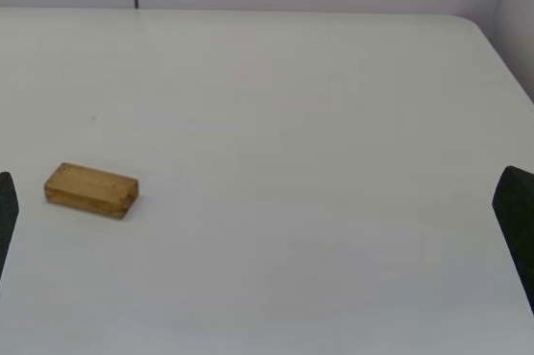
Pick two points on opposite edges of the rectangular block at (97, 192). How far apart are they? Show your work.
Real size ≈ 6.0 cm
Edge pixels: (47, 180), (135, 201)
Size in the image = sqrt((135 - 47)^2 + (201 - 180)^2) = 90 px
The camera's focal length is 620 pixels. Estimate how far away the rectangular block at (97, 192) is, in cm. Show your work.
Depth = focal length * real size / size in the image = 620 * 6.0 / 90 = 41.3 cm
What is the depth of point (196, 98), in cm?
52.5
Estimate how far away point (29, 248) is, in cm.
38.1
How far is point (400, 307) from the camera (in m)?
0.344
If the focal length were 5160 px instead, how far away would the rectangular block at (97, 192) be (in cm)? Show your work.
Depth = focal length * real size / size in the image = 5160 * 6.0 / 90 = 344.0 cm
